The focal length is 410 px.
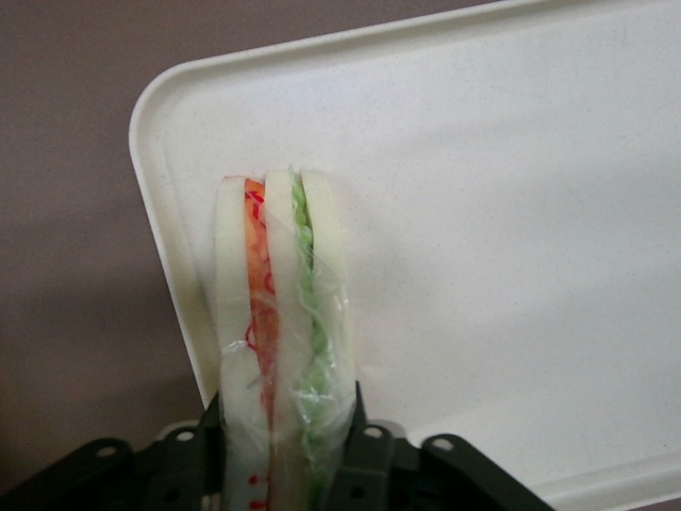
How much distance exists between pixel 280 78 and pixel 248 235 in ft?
0.254

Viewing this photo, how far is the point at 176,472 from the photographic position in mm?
96

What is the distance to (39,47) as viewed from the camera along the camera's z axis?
178mm

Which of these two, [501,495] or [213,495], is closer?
[501,495]

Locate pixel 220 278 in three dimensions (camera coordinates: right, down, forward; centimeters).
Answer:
(-4.5, 0.6, 15.2)

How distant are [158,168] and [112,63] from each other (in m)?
0.049

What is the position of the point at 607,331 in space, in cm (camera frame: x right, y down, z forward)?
(14.0, 3.8, 21.8)

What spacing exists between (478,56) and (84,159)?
187 mm

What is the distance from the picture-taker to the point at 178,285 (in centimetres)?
19.3

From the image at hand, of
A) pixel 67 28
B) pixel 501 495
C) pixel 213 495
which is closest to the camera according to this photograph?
pixel 501 495

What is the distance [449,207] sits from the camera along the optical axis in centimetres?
20.0

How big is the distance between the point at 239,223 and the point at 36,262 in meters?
0.109

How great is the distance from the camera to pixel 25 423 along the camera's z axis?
20.5 cm

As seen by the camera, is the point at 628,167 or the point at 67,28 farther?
the point at 628,167

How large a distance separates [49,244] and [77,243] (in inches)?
0.49

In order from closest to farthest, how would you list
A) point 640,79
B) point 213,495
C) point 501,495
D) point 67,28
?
1. point 501,495
2. point 213,495
3. point 67,28
4. point 640,79

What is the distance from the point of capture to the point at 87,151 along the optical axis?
7.34 inches

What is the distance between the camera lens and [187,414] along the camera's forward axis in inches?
8.31

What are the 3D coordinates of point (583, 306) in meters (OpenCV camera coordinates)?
(0.126, 0.024, 0.215)

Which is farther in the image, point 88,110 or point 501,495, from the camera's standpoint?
point 88,110

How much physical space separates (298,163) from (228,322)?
0.275 ft

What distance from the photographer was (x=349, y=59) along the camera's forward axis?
186 millimetres

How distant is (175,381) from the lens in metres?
0.208
